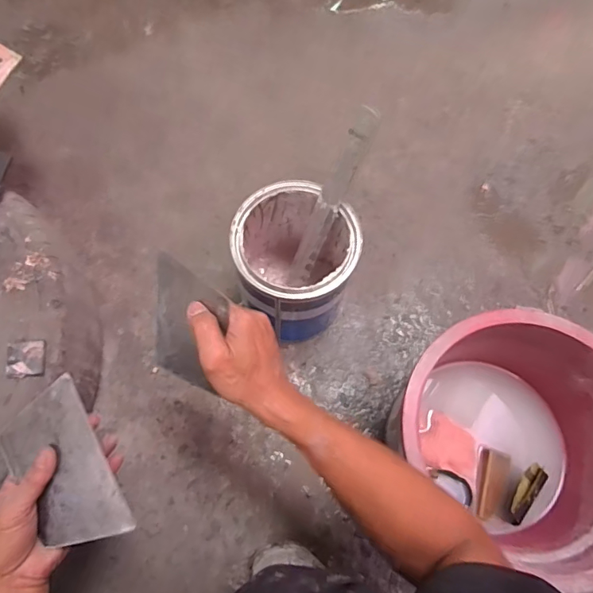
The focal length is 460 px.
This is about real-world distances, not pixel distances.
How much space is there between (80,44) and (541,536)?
3.970 feet

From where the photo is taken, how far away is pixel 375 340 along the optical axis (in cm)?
75.5

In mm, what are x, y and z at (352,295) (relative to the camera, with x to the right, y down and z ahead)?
(93, -2, 786)

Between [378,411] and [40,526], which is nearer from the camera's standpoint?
[40,526]

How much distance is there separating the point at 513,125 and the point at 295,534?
0.85 metres

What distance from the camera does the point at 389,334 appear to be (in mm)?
760

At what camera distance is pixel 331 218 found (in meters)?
0.61

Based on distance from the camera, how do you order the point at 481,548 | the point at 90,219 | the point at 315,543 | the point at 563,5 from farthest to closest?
the point at 563,5
the point at 90,219
the point at 315,543
the point at 481,548

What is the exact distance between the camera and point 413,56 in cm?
97.2

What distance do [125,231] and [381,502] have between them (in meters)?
0.64

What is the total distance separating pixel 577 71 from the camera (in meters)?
0.99

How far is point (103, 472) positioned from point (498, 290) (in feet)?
2.20

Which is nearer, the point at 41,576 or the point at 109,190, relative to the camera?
the point at 41,576

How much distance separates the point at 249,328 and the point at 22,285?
0.36 m

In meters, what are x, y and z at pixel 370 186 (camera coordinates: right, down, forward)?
(0.137, -0.207, 0.872)

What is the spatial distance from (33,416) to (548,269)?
809mm

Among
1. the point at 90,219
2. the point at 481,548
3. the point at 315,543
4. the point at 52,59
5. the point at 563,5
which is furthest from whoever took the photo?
the point at 563,5

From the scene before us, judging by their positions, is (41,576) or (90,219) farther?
(90,219)

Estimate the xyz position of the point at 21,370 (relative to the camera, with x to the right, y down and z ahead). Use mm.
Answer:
(-337, 91, 531)

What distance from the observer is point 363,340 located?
75.4 centimetres

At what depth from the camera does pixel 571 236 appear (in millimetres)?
844

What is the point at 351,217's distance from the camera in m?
0.59

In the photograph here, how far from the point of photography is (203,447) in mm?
689
